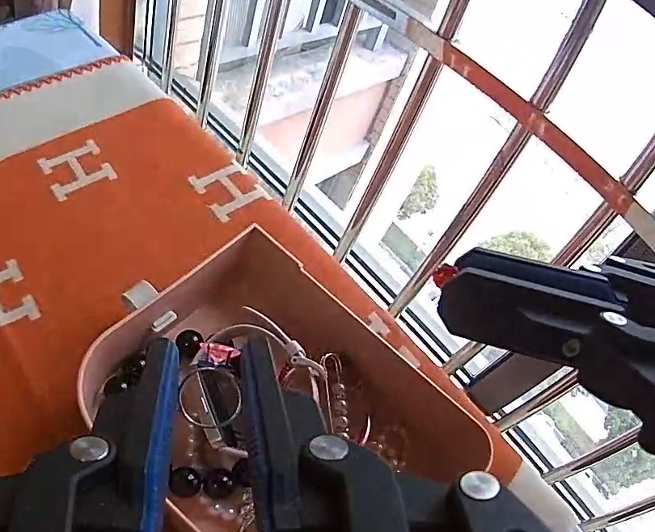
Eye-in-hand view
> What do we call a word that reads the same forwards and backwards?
It is called a palindrome.
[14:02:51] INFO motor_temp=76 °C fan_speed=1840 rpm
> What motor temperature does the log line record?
76 °C
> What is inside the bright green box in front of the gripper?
The box is pink rather than green, and it holds beads and other jewelry.
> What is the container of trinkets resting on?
An orange patterned cloth by a window
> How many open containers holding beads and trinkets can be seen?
One
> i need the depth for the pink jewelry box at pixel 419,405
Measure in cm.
Around 25.3 centimetres.
